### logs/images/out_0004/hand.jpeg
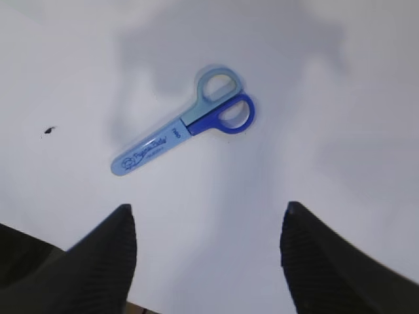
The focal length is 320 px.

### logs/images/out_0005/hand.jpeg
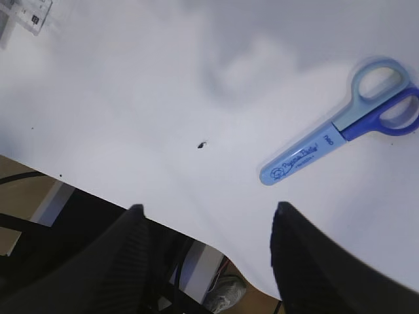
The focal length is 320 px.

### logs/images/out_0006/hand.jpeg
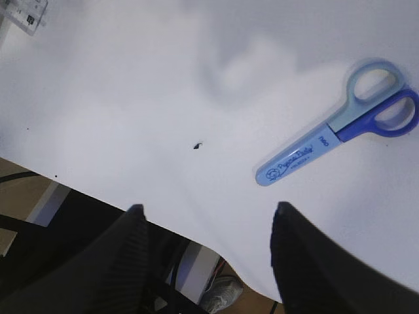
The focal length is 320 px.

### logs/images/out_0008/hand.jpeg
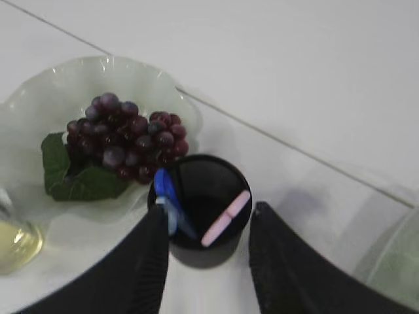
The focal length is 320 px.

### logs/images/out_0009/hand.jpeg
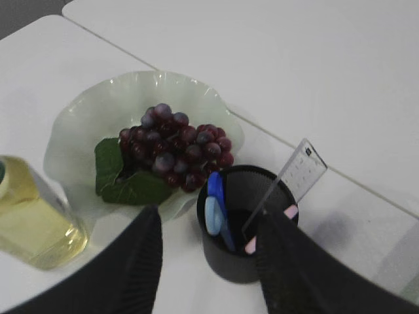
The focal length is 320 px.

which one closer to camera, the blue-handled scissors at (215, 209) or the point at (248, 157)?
The blue-handled scissors at (215, 209).

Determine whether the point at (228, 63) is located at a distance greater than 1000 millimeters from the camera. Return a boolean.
False

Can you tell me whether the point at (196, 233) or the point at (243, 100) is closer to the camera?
The point at (196, 233).

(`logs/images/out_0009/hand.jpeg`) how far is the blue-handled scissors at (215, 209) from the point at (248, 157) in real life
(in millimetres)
181 millimeters.

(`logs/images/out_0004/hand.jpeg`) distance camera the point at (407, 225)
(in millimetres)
298 millimeters.

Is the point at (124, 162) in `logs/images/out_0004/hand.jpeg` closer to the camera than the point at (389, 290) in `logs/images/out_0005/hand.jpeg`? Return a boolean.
False

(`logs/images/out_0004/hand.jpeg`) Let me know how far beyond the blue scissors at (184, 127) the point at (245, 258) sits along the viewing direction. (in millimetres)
46 millimeters.

